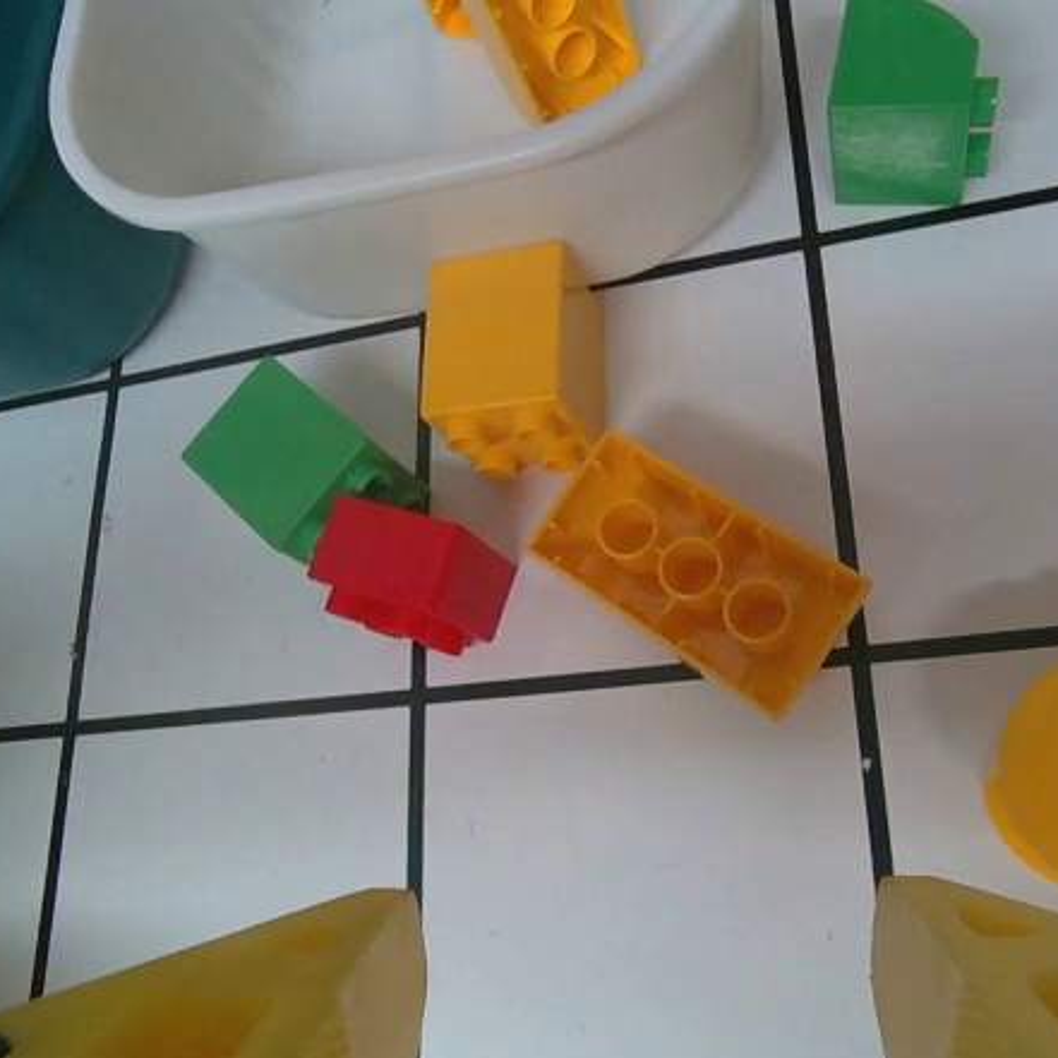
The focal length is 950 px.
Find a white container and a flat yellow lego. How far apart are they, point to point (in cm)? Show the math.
White container: pixel (409, 169), depth ≈ 17.9 cm
Flat yellow lego: pixel (696, 579), depth ≈ 19.0 cm
Offset in the image plane ≈ 9.5 cm
Depth offset = 19.0 − 17.9 = 1.1 cm
Total distance = √(offset in the image plane² + depth offset²) = √(9.5² + 1.1²) = 9.6 cm
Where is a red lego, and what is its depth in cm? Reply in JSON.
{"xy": [409, 574], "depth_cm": 19.3}
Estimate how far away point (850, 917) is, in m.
0.182
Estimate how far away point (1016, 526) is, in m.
0.193
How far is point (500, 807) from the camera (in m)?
0.207
